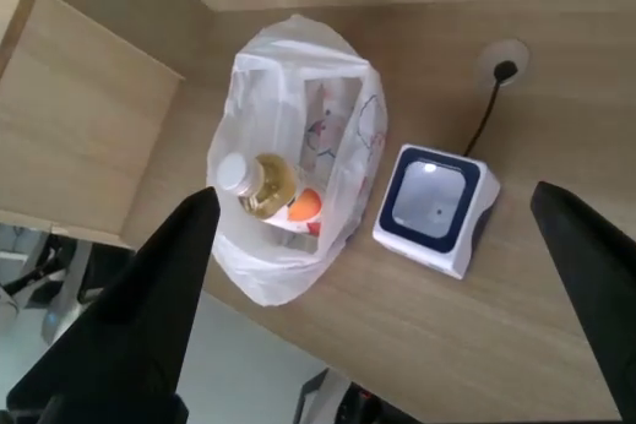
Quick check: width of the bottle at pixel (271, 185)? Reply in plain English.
That'd be about 6.2 cm.
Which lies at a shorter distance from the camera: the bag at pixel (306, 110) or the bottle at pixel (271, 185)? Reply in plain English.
Should be the bottle.
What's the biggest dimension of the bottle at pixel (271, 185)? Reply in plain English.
11.8 cm or so.
